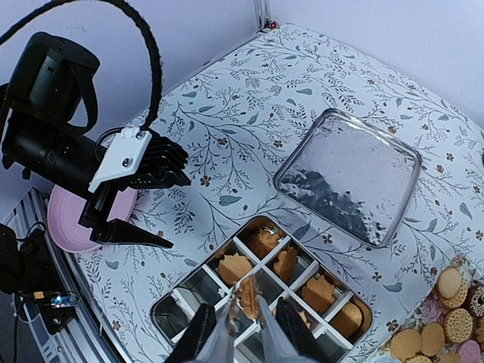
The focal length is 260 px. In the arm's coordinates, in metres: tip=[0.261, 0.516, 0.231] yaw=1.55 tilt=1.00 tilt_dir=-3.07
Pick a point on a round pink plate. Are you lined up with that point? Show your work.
Round pink plate: pixel (69, 236)
Spot straight below the gripper: (272, 317)
Error right in the image ≈ -0.328 m
Error up in the image ≈ 0.108 m
Image right, in the arm's axes = (cos(yaw), sin(yaw)) = (cos(1.55), sin(1.55)) = (0.021, 1.000)
Image up, in the arm's axes = (-sin(yaw), cos(yaw)) = (-1.000, 0.021)
Move = error right × image right + error up × image up = -0.328 × (0.021, 1.000) + 0.108 × (-1.000, 0.021) = (-0.115, -0.326) m
Target = tip + move = (0.261, 0.516) + (-0.115, -0.326) = (0.146, 0.190) m
Distance to move = √((-0.115)² + (-0.326)²) = 0.346 m
Lined up (within 0.02 m)? 0.346 ≥ 0.02, so no
